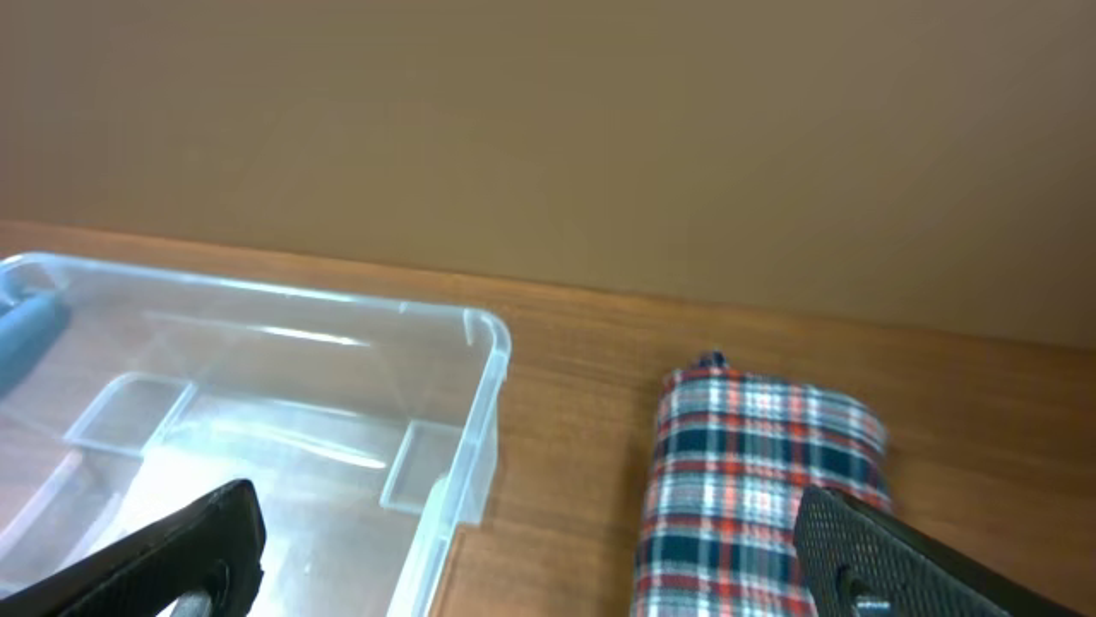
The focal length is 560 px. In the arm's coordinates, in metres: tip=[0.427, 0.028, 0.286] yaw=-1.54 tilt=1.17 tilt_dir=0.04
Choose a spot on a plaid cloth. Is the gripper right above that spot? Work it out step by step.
Plaid cloth: pixel (762, 436)
Going straight down, the gripper lands: below the picture
Offset right in the picture: about 0.140 m
Offset up in the picture: about 0.148 m
Picture right, in the arm's axes = (cos(yaw), sin(yaw)) = (cos(-1.54), sin(-1.54)) = (0.031, -1.000)
Picture up, in the arm's axes = (-sin(yaw), cos(yaw)) = (1.000, 0.031)
Move = offset right * picture right + offset up * picture up = 0.140 * (0.031, -1.000) + 0.148 * (1.000, 0.031) = (0.152, -0.135) m
Target = tip + move = (0.427, 0.028) + (0.152, -0.135) = (0.579, -0.107) m
Distance to move = sqrt(0.152^2 + (-0.135)^2) = 0.203 m
Lined up (within 0.02 m)? 0.203 >= 0.02, so no
